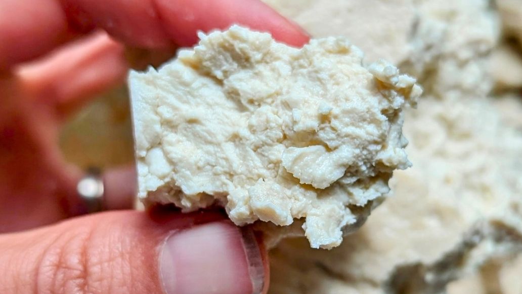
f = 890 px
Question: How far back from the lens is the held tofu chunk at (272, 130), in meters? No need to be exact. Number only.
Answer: 0.12

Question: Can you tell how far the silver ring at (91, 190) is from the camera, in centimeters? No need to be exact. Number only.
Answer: 18

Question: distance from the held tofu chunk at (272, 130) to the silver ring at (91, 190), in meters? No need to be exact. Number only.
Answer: 0.08

